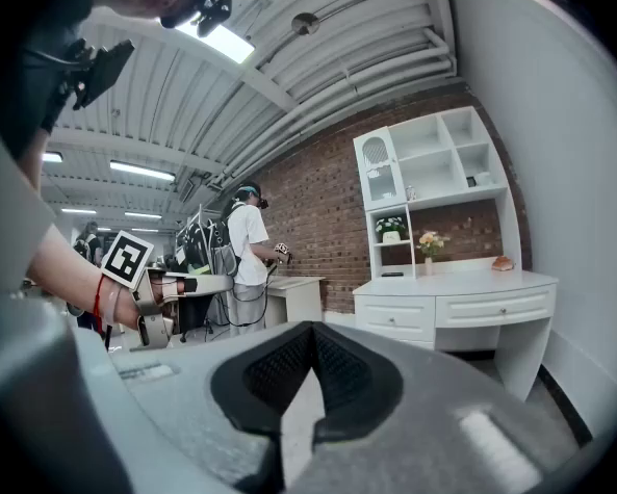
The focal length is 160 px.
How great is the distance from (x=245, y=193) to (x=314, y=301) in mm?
1129

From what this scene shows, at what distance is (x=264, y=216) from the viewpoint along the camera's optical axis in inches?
91.38

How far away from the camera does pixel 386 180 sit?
3.253 feet

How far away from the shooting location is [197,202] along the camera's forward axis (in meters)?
3.573

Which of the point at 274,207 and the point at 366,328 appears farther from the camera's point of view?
the point at 274,207

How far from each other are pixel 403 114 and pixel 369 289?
1721 millimetres

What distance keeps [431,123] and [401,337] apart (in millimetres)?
1485

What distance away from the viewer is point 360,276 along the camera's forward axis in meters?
1.431

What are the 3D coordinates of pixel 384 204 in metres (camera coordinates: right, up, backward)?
(0.529, 0.297, -1.004)

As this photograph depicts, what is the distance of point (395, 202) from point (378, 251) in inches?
15.73

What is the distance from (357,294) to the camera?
771 millimetres

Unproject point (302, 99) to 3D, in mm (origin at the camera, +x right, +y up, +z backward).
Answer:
(-95, 1905, -1565)

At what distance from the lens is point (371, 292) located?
28.99 inches

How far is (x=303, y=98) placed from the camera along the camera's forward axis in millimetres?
1549

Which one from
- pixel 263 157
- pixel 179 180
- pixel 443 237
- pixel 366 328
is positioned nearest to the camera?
pixel 366 328

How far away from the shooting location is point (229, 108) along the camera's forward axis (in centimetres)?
155.4

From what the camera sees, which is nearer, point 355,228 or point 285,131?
point 355,228
